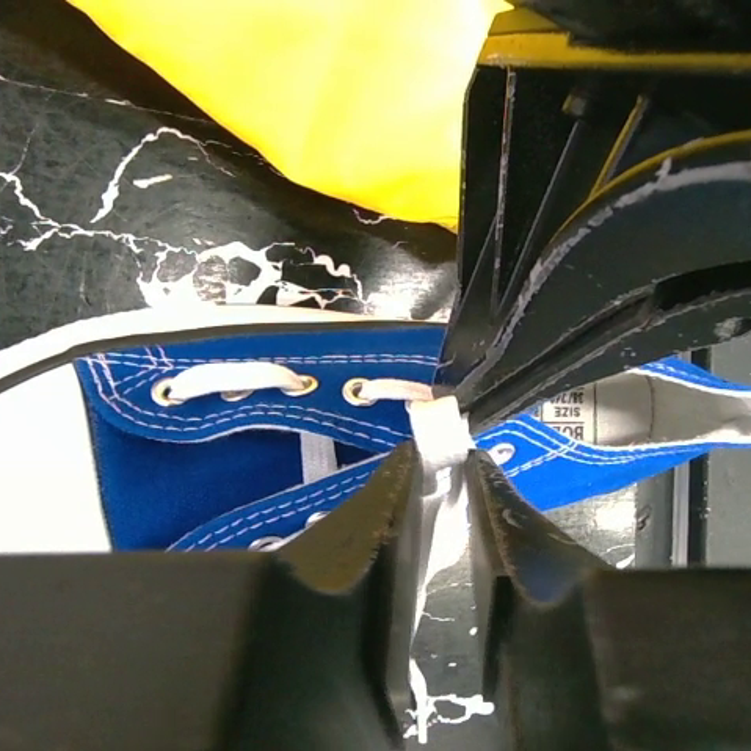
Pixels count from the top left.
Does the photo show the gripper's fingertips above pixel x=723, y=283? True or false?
False.
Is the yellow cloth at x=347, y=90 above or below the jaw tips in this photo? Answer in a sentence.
The yellow cloth at x=347, y=90 appears above the jaw tips in the photo.
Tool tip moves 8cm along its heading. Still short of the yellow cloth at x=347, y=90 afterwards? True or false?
true
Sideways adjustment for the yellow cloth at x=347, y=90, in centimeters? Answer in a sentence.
Relative to the jaws, the side-to-side position of the yellow cloth at x=347, y=90 is 3.3cm to the left.
